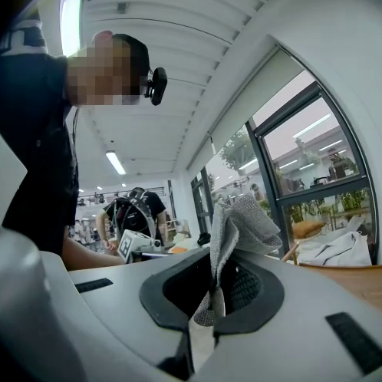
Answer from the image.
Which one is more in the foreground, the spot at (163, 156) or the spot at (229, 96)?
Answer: the spot at (229, 96)
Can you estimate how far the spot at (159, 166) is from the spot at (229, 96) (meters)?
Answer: approx. 2.9 m
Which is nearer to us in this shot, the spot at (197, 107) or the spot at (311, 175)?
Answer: the spot at (311, 175)
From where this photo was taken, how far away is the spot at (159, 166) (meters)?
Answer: approx. 3.7 m
